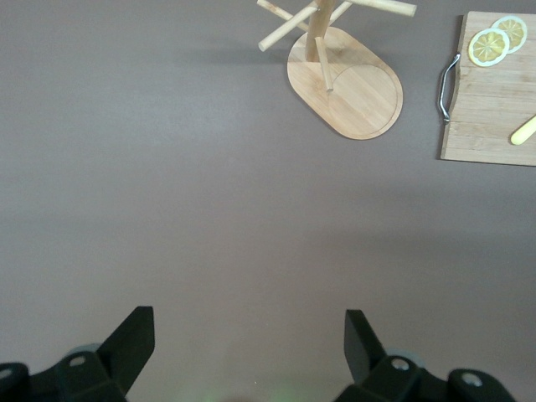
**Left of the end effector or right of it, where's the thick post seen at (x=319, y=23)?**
Right, as far as I can tell.

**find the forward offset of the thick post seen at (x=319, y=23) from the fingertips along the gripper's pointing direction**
Still 0.249 m.

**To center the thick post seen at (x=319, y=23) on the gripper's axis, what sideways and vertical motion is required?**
Go 0.069 m right and 0.261 m up.

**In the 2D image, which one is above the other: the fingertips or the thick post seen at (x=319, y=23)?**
In the 2D image, the thick post seen at (x=319, y=23) is above the fingertips.

